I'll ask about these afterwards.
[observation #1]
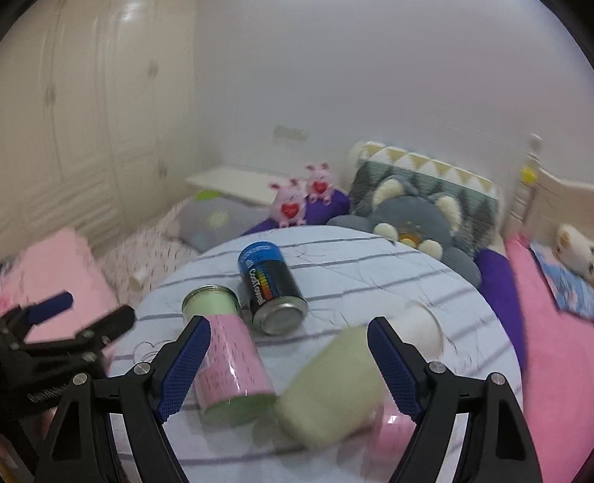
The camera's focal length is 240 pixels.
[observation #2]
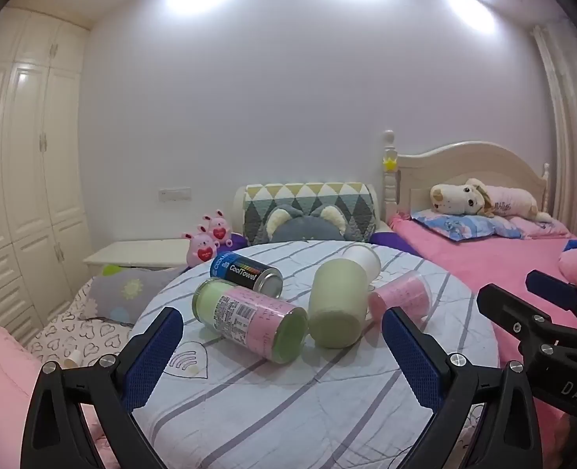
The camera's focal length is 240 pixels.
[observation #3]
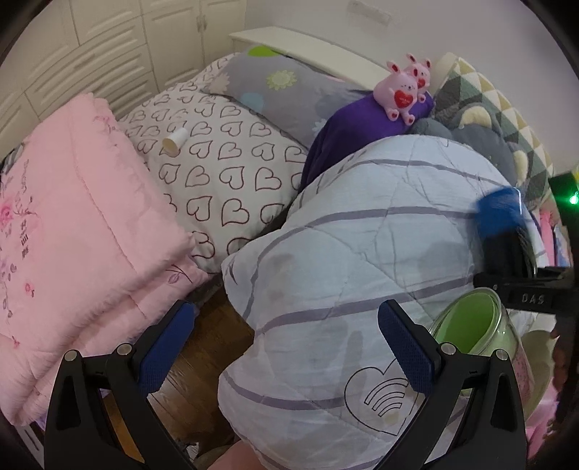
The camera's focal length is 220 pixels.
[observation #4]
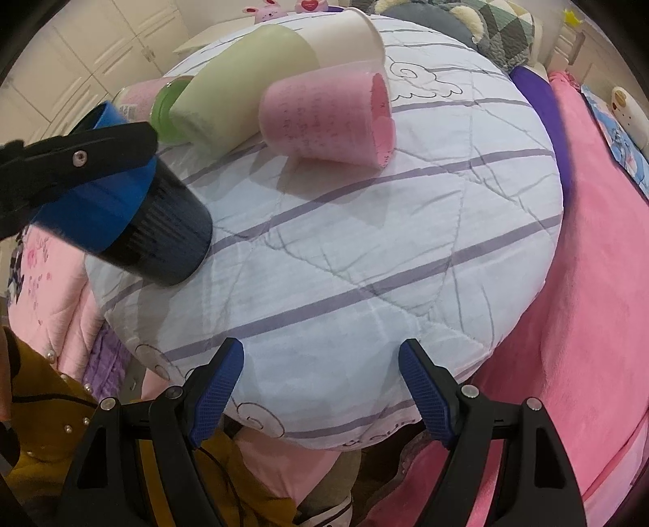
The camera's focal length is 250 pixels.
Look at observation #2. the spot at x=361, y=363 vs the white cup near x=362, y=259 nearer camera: the spot at x=361, y=363
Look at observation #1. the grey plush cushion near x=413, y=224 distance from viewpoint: 78.1 cm
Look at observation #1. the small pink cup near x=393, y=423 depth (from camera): 13.2 cm
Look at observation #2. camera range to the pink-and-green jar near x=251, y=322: 22.4 cm
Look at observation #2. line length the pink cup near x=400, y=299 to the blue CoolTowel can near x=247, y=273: 20.3 cm
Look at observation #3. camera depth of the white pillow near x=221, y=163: 66.2 cm
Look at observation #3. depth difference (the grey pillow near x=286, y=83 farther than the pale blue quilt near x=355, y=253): 54.5 cm
